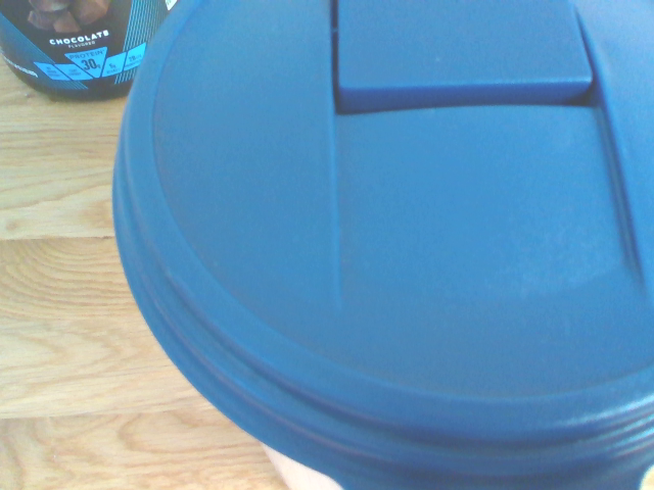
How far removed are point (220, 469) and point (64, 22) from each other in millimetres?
242

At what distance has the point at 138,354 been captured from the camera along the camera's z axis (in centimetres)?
30.9

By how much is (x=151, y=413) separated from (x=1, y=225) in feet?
0.474

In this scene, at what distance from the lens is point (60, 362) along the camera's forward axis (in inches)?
12.12

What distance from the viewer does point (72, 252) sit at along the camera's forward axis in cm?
33.9

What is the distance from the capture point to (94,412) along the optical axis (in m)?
0.295

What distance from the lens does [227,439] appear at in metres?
0.287

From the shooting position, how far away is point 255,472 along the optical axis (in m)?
0.281

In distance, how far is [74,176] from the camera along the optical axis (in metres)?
0.364

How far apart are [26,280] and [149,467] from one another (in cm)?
12.3

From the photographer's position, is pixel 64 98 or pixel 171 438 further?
pixel 64 98

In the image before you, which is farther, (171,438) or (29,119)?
(29,119)

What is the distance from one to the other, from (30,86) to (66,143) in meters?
0.046

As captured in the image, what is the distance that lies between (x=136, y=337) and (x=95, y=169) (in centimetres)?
11.2

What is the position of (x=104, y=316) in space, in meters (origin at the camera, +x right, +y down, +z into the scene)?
(-0.114, 0.040, 0.319)

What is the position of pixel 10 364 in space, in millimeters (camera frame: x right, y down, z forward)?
(-156, 62, 308)

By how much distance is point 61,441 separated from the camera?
0.289 meters

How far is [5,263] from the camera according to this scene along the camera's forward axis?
1.102ft

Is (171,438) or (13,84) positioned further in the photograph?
(13,84)

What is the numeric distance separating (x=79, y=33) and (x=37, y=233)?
0.112m

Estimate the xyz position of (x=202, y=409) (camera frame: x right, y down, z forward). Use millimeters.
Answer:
(-59, 81, 294)
